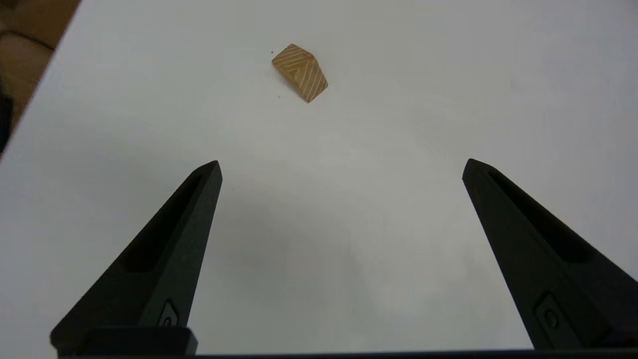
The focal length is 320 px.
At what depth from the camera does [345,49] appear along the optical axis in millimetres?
286

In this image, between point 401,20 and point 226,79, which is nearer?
point 226,79

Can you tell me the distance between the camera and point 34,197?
0.251 m

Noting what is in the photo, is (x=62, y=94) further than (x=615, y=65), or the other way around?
(x=615, y=65)

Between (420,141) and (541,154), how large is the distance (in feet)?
0.431

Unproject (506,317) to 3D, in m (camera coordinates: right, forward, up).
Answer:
(0.184, 0.322, -0.135)

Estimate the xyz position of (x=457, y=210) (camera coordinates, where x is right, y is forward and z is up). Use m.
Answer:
(0.129, 0.309, -0.025)

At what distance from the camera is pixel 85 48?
0.253 meters

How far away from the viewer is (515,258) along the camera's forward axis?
0.090 m

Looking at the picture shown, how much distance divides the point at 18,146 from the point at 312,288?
26.1 cm

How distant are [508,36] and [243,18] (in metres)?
0.251

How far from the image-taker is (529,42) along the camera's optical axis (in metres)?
0.314

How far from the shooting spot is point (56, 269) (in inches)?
10.07

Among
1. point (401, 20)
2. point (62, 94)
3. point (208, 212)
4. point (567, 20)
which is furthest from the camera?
point (567, 20)

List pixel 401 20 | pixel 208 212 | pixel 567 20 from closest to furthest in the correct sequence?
pixel 208 212 < pixel 401 20 < pixel 567 20

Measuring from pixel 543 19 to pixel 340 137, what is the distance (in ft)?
0.782

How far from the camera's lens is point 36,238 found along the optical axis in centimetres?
25.2

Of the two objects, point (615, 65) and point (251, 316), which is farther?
point (615, 65)

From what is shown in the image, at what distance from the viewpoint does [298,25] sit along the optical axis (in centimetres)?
27.9

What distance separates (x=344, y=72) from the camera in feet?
0.940

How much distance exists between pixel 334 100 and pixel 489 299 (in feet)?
0.810

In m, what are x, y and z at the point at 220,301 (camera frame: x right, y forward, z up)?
(-0.090, 0.277, -0.102)

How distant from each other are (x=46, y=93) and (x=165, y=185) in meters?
0.113
